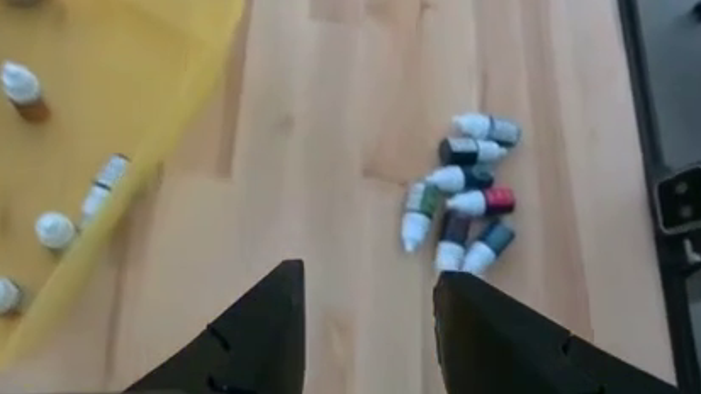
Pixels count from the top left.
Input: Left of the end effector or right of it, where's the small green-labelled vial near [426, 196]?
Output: Right.
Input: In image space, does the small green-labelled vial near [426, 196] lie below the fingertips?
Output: No.
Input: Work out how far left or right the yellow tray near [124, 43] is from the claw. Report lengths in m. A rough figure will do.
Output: 0.15 meters left.
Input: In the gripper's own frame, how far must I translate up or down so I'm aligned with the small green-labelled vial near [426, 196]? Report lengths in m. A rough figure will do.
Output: 0.07 meters down.
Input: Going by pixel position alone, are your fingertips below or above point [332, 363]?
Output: Above.
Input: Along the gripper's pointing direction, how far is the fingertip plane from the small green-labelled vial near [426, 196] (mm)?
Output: About 246 millimeters.
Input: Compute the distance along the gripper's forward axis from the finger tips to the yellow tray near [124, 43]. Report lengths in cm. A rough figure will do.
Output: About 29 centimeters.
